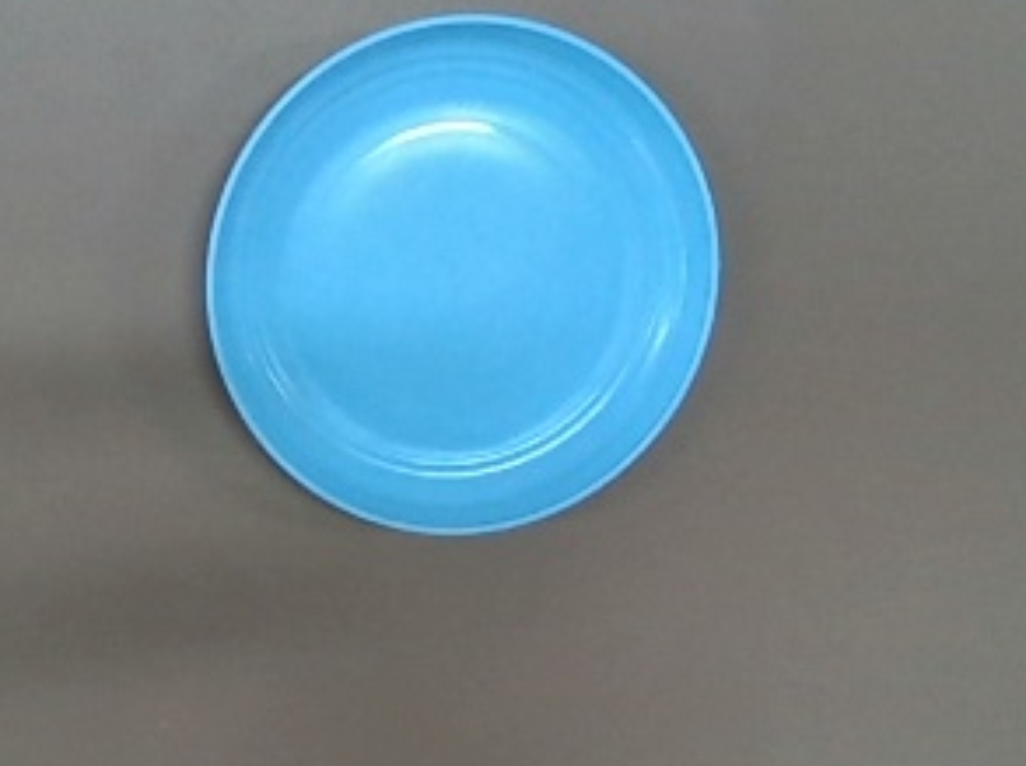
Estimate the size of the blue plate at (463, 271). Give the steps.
Real size ≈ 19.8 cm
Edge pixels: (462, 15), (462, 533)
Apparent size = 533 - 15 = 518 px
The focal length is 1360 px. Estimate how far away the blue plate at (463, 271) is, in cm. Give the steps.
Depth = focal length · real size / apparent size = 1360 · 19.8 / 518 = 52.0 cm
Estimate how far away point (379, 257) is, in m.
0.525
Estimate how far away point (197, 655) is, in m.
0.558
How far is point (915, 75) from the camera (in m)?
0.543
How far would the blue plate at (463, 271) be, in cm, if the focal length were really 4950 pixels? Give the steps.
Depth = focal length · real size / apparent size = 4950 · 19.8 / 518 = 189.2 cm
